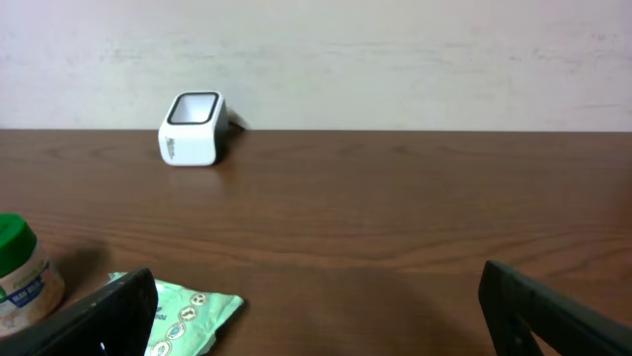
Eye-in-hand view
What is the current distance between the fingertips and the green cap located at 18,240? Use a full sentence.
The green cap located at 18,240 is located 11.0 inches from the end effector's fingertips.
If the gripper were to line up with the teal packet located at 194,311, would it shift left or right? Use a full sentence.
To center on the teal packet located at 194,311, the arm must translate left.
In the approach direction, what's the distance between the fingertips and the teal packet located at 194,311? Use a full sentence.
Along where the gripper points, the separation between its tips and the teal packet located at 194,311 is 4.4 inches.
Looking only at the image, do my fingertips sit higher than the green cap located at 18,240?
No.
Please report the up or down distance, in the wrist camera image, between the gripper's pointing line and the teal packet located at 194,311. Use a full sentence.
Seen from the wrist camera, the teal packet located at 194,311 sits off the gripper axis vertically, at 5.1 inches down.
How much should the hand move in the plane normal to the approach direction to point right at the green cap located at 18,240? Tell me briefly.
Go 9.2 inches left and 3.1 inches down.
